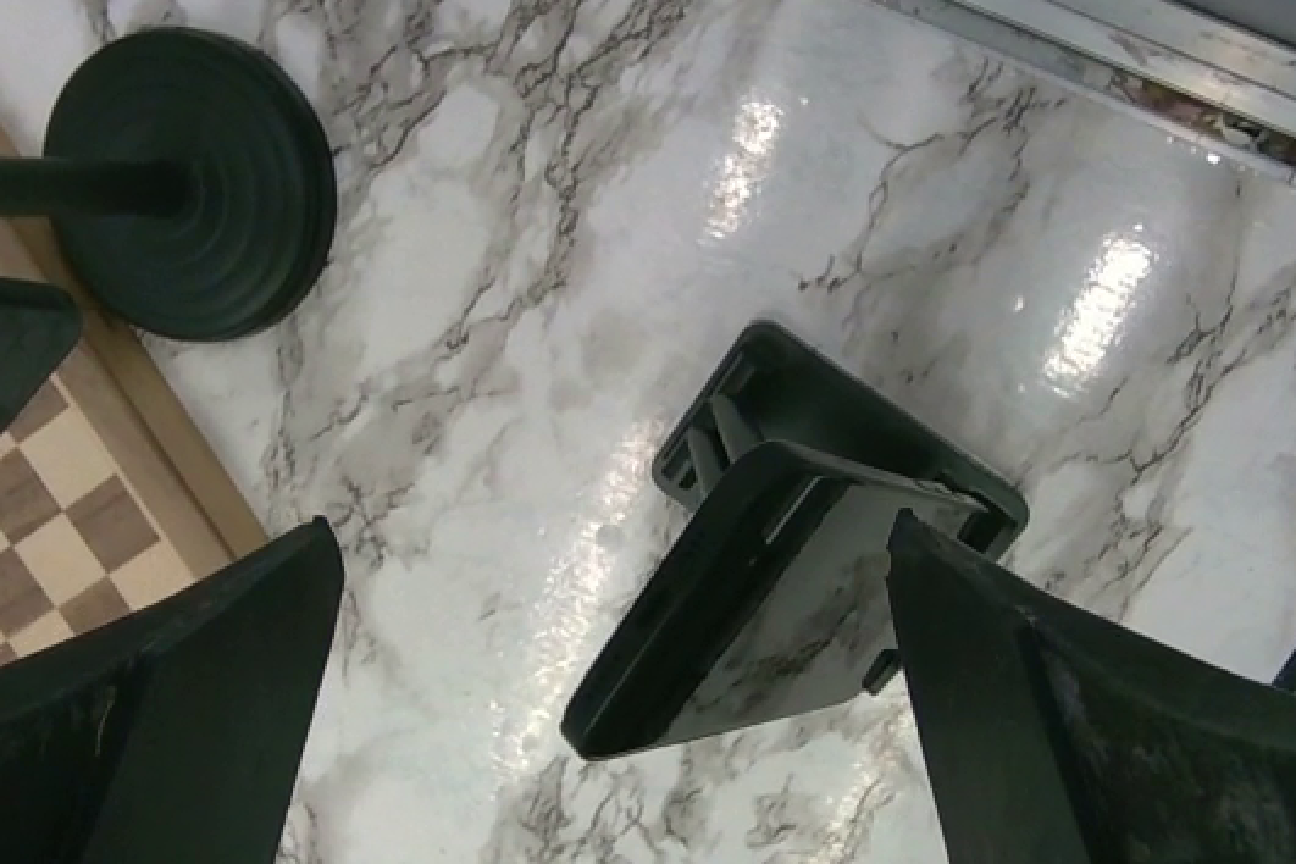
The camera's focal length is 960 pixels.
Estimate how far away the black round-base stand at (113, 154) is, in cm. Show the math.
Physical span ≈ 9.3 cm
Opposite edges: (70, 266), (162, 30)
Span in the image = √((162 − 70)² + (266 − 30)²) = 253 px
Depth = focal length × physical span ÷ span in the image = 960 × 9.3 ÷ 253 = 35.3 cm
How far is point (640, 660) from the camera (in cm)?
16.8
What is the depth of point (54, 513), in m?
0.37
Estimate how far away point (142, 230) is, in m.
0.34
